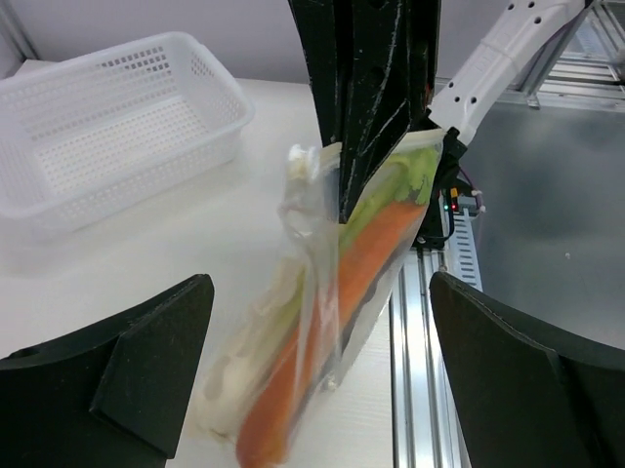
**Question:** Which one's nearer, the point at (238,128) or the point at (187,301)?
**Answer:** point at (187,301)

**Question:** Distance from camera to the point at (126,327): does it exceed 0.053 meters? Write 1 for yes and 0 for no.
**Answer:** 1

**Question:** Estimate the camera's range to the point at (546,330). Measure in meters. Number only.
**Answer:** 0.094

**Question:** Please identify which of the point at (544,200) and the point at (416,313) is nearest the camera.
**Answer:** point at (416,313)

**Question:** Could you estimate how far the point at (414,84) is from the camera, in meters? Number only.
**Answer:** 0.213

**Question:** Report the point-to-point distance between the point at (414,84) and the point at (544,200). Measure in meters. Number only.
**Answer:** 0.521

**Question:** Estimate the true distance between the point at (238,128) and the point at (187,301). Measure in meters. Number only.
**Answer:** 0.449

